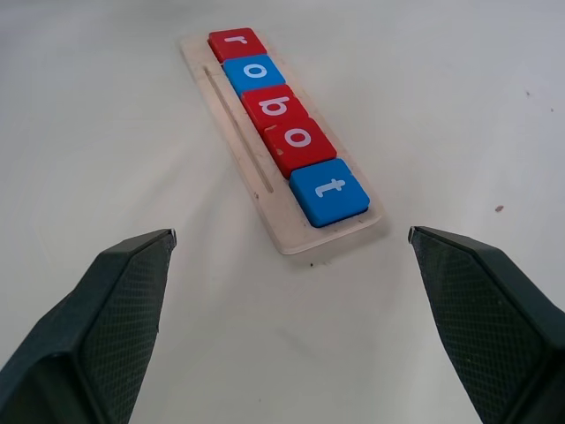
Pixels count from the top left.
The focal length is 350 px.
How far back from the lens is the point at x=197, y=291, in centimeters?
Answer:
15.5 centimeters
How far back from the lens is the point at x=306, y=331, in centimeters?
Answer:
14.9 centimeters
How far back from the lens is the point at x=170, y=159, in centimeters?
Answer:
19.1 centimeters
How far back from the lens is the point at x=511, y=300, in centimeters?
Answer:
6.3 centimeters
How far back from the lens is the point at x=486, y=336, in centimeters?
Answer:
6.9 centimeters
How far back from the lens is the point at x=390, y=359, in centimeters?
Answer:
14.2 centimeters
